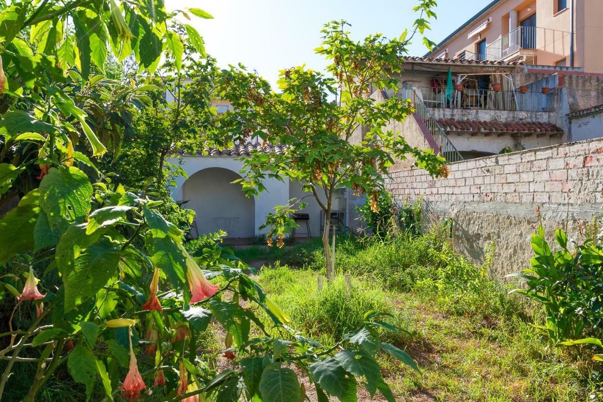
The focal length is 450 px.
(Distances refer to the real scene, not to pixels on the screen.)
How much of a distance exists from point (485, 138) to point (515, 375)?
8.90 meters

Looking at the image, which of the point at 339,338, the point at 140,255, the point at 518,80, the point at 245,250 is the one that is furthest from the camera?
the point at 518,80

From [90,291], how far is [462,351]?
3850 millimetres

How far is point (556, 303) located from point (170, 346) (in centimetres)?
357

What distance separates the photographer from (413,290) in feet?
18.7

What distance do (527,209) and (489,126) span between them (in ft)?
21.7

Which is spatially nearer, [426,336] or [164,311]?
[164,311]

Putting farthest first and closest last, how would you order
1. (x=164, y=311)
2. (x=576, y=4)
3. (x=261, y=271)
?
(x=576, y=4), (x=261, y=271), (x=164, y=311)

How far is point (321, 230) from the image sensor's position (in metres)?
13.1

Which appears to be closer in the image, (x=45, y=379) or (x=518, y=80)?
(x=45, y=379)

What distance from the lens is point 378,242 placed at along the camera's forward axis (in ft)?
25.8

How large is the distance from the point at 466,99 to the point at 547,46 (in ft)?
20.0

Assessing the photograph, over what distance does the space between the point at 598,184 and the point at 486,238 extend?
6.06 feet

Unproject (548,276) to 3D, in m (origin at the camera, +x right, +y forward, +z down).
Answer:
(2.16, 3.91, 0.66)

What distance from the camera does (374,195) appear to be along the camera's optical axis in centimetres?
493

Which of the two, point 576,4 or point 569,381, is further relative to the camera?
point 576,4

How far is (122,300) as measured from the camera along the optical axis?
1.16 m

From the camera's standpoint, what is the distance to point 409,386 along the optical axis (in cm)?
328

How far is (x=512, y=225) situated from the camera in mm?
5340

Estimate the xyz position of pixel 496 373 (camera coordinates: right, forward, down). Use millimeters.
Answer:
(1501, 3441, 1329)

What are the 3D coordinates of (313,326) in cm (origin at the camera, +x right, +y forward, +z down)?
(12, 430, 121)

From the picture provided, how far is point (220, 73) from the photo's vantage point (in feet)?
15.8

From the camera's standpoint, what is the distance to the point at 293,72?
4.73 m
